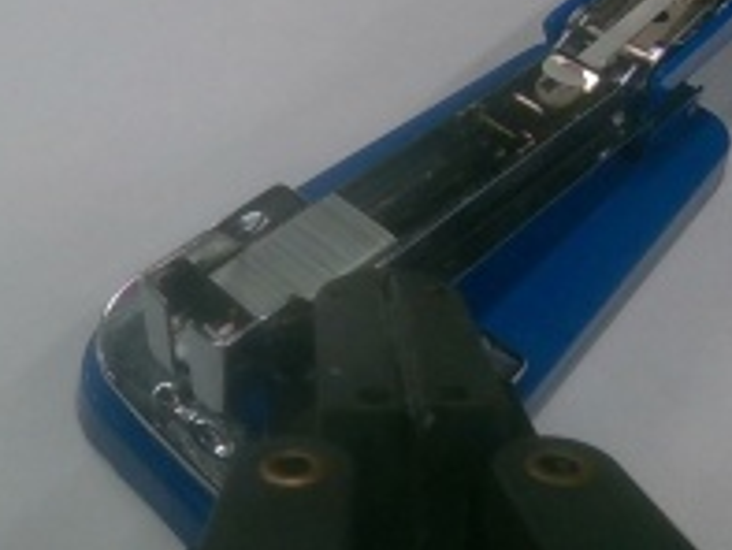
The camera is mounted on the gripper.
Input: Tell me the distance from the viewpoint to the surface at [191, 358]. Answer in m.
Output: It's roughly 0.087 m from the lens.
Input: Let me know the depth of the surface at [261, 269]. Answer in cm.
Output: It's about 8.8 cm away.
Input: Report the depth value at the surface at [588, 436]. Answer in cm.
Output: The depth is 13.2 cm.
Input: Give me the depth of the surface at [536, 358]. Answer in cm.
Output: Estimated at 12.9 cm.
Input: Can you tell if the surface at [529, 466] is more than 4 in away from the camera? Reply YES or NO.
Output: NO
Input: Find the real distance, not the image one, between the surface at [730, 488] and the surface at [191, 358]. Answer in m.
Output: That's roughly 0.089 m.
